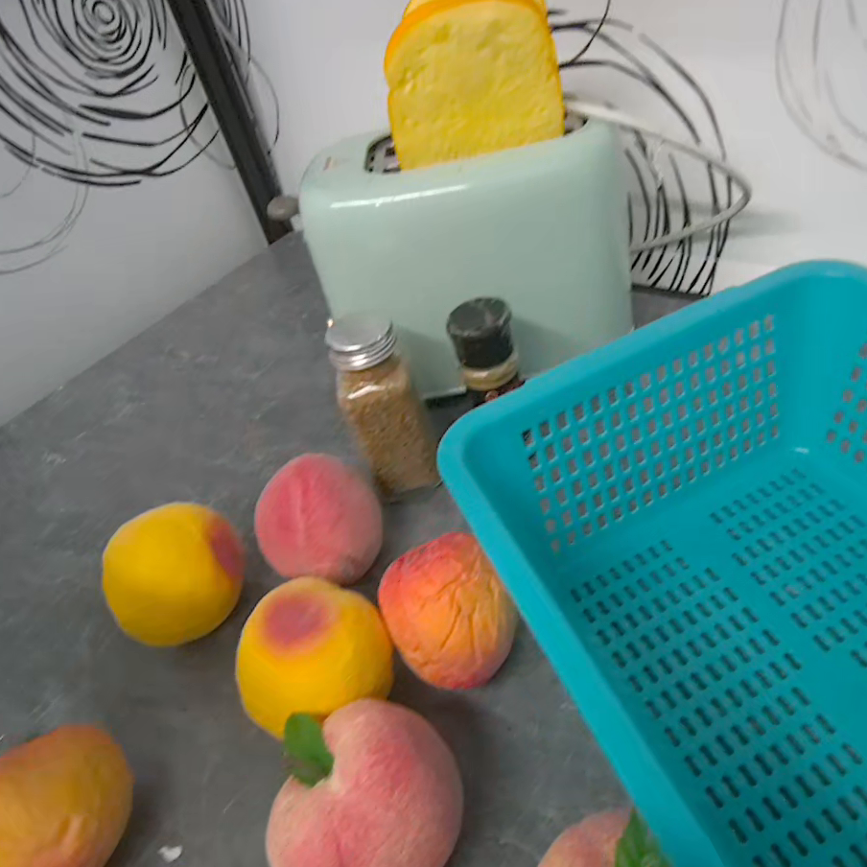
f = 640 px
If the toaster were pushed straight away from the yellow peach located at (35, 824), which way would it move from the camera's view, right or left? right
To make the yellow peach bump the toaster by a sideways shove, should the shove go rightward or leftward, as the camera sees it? rightward
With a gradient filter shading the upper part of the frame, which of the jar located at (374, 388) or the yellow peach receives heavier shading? the jar
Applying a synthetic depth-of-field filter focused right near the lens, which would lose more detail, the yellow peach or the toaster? the toaster
